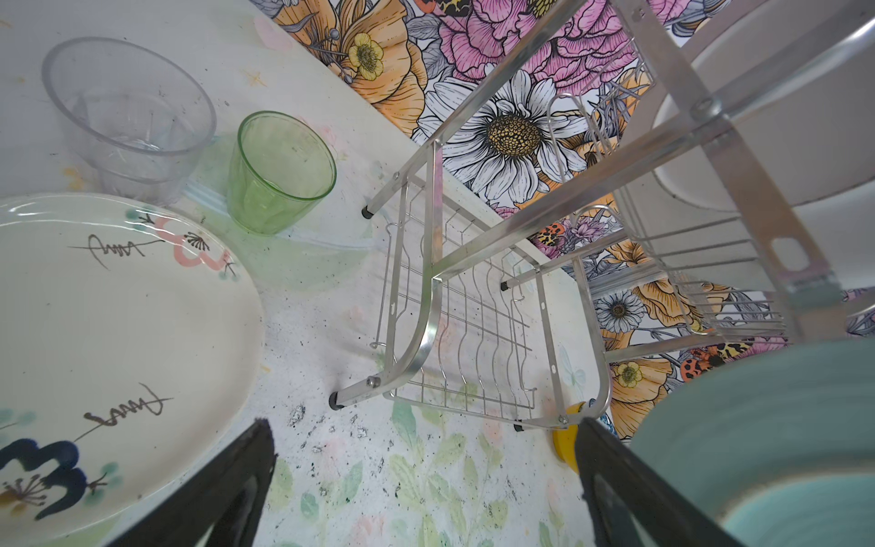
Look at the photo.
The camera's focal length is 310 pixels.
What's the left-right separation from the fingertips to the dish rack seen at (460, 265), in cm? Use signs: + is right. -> 2.6
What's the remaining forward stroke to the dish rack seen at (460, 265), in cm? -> 13.6
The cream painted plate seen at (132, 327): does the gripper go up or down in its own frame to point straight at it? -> down
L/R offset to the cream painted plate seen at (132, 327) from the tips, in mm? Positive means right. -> -214
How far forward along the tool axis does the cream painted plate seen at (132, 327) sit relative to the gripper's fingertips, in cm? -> 12.4
